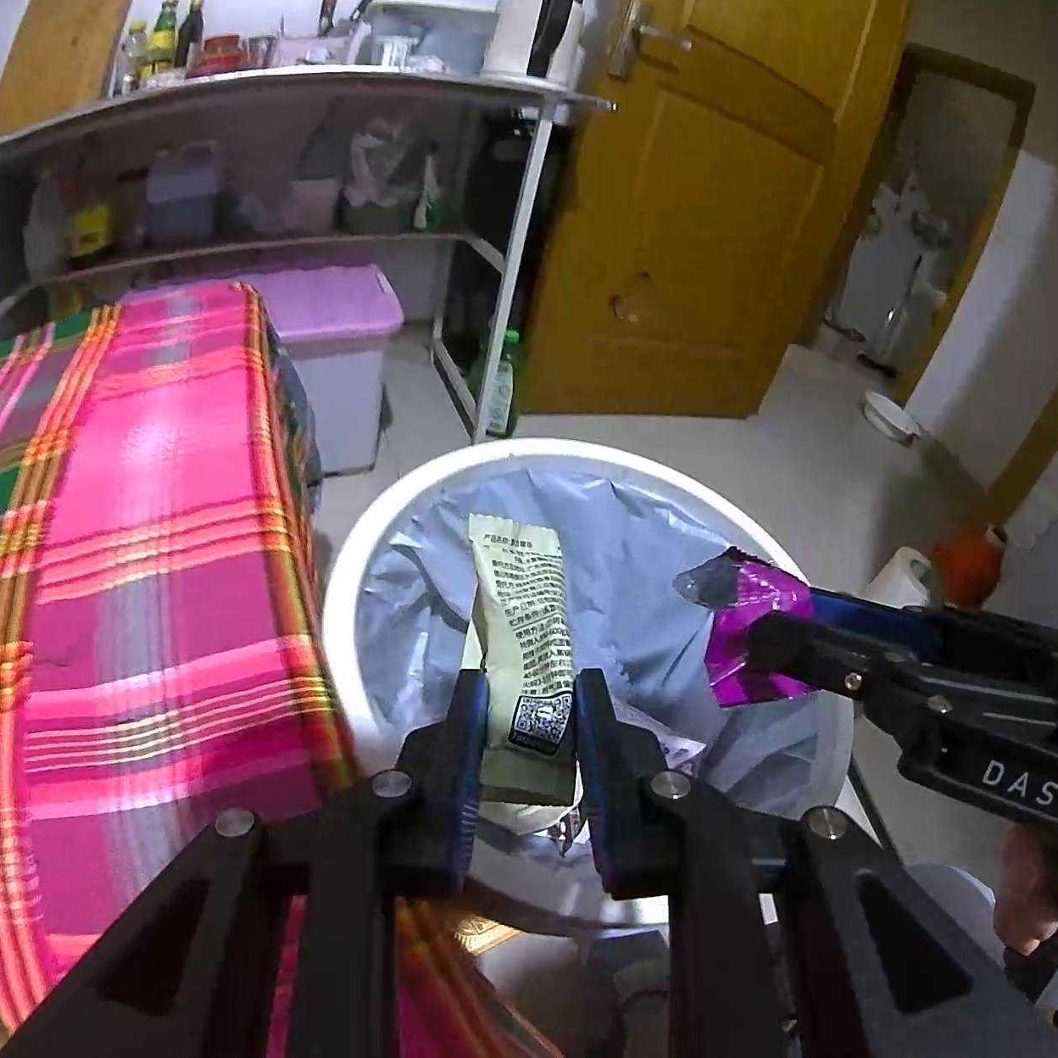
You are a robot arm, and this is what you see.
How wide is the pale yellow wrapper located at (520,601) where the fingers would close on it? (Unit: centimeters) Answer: 2.2 centimeters
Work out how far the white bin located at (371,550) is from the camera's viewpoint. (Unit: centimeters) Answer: 20.8 centimeters
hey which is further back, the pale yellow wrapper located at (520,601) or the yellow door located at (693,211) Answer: the yellow door
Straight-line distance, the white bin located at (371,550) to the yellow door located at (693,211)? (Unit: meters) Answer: 1.101 meters
